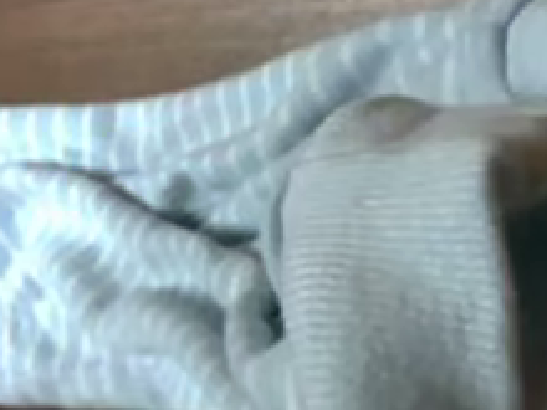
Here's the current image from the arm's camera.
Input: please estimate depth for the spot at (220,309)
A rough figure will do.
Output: Maybe 21 centimetres.
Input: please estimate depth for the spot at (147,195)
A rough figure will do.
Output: Maybe 22 centimetres.
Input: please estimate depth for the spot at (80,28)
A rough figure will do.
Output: Maybe 27 centimetres.
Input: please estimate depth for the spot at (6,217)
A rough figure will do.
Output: Maybe 27 centimetres.
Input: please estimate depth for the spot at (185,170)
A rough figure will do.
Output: Maybe 21 centimetres.
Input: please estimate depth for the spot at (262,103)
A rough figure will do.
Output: Maybe 20 centimetres.
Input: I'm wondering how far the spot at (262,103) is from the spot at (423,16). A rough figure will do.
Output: Roughly 5 centimetres in a straight line.
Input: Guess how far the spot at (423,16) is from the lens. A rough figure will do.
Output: 17 centimetres, roughly.
